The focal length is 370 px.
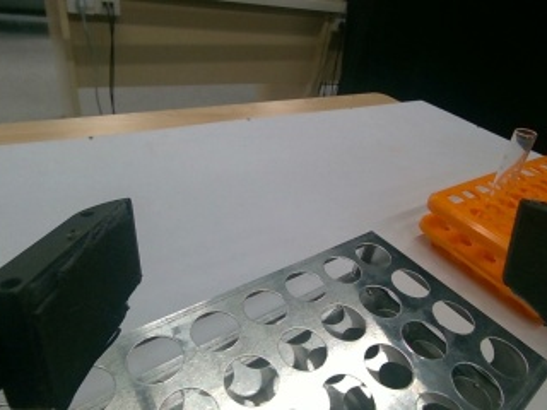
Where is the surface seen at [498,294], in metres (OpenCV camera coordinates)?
(0.179, 0.071, 0.289)

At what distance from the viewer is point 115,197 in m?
0.324

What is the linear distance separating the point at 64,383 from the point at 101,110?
1.684 meters

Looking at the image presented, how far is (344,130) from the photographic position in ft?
1.744

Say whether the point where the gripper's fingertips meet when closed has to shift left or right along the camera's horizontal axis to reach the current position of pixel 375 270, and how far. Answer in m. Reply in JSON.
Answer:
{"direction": "right", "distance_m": 0.038}

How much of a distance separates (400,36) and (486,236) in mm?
1397

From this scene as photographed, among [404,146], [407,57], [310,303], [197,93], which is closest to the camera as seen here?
[310,303]

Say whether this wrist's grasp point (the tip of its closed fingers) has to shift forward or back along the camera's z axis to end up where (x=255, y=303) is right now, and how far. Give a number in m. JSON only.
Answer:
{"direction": "forward", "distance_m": 0.042}

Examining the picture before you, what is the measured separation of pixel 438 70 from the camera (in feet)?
4.431

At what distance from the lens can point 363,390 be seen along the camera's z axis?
12.7 cm

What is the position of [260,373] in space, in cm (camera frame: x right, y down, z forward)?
(-0.4, 5.8, 12.8)

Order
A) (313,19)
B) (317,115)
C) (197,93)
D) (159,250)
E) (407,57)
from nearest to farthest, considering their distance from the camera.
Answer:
(159,250) < (317,115) < (407,57) < (313,19) < (197,93)

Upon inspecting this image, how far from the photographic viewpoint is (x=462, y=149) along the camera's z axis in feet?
1.767

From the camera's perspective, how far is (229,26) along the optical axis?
161.4 cm

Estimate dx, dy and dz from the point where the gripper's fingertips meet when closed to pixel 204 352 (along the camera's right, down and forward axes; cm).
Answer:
(-3.7, 5.1, 2.1)

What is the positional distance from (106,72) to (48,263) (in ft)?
5.353

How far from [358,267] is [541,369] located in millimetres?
84

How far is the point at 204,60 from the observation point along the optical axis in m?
1.647

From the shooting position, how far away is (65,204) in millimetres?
305

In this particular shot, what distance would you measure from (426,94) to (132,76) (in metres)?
1.181

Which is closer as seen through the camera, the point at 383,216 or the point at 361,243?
the point at 361,243

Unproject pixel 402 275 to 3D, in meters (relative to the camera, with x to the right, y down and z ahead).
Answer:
(0.064, 0.035, 0.182)

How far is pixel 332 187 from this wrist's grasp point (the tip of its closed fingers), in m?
0.286

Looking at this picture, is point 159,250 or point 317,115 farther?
point 317,115

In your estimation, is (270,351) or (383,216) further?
(383,216)

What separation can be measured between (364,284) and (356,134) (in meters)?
0.389

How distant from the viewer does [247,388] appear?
0.123 m
